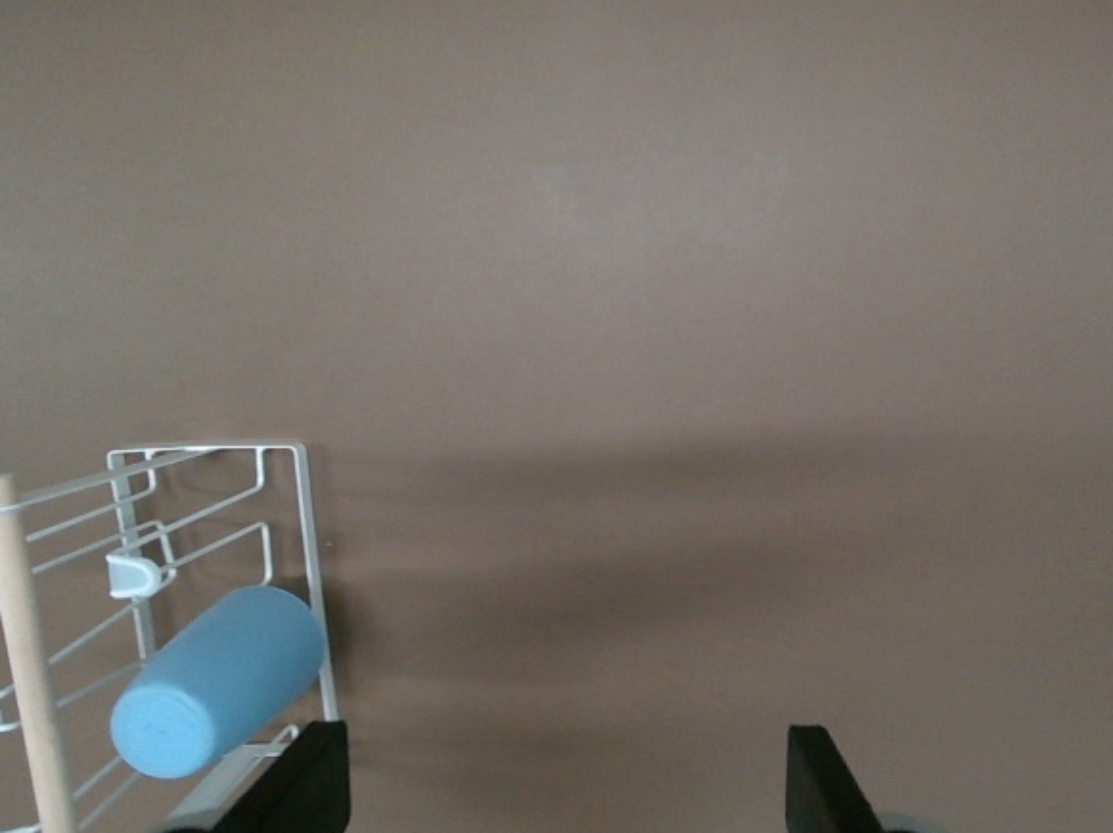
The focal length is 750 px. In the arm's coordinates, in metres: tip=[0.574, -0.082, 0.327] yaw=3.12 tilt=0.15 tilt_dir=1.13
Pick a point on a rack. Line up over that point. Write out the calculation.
Rack: pixel (290, 544)
Spot straight below the gripper: (632, 442)
Offset right in the image ~ -0.238 m
Offset up in the image ~ -0.071 m
Image right, in the arm's axes = (cos(yaw), sin(yaw)) = (cos(3.12), sin(3.12)) = (-1.000, 0.022)
Image up, in the arm's axes = (-sin(yaw), cos(yaw)) = (-0.022, -1.000)
Move = offset right * image right + offset up * image up = -0.238 * (-1.000, 0.022) + (-0.071) * (-0.022, -1.000) = (0.240, 0.066) m
Target = tip + move = (0.574, -0.082) + (0.240, 0.066) = (0.814, -0.016) m
Length of the move = sqrt(0.240**2 + 0.066**2) = 0.249 m
Lined up already (within 0.02 m)? 0.249 >= 0.02, so no
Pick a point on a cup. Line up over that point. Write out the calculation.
Cup: pixel (217, 678)
Spot straight below the gripper: (632, 442)
Offset right in the image ~ -0.223 m
Offset up in the image ~ -0.106 m
Image right, in the arm's axes = (cos(yaw), sin(yaw)) = (cos(3.12), sin(3.12)) = (-1.000, 0.022)
Image up, in the arm's axes = (-sin(yaw), cos(yaw)) = (-0.022, -1.000)
Move = offset right * image right + offset up * image up = -0.223 * (-1.000, 0.022) + (-0.106) * (-0.022, -1.000) = (0.225, 0.101) m
Target = tip + move = (0.574, -0.082) + (0.225, 0.101) = (0.799, 0.019) m
Length of the move = sqrt(0.225**2 + 0.101**2) = 0.247 m
Lined up already (within 0.02 m)? 0.247 >= 0.02, so no
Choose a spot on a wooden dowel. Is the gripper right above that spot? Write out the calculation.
Wooden dowel: pixel (39, 715)
Spot straight below the gripper: (632, 442)
Offset right in the image ~ -0.284 m
Offset up in the image ~ -0.100 m
Image right, in the arm's axes = (cos(yaw), sin(yaw)) = (cos(3.12), sin(3.12)) = (-1.000, 0.022)
Image up, in the arm's axes = (-sin(yaw), cos(yaw)) = (-0.022, -1.000)
Move = offset right * image right + offset up * image up = -0.284 * (-1.000, 0.022) + (-0.100) * (-0.022, -1.000) = (0.286, 0.094) m
Target = tip + move = (0.574, -0.082) + (0.286, 0.094) = (0.860, 0.012) m
Length of the move = sqrt(0.286**2 + 0.094**2) = 0.301 m
Lined up (within 0.02 m)? 0.301 >= 0.02, so no
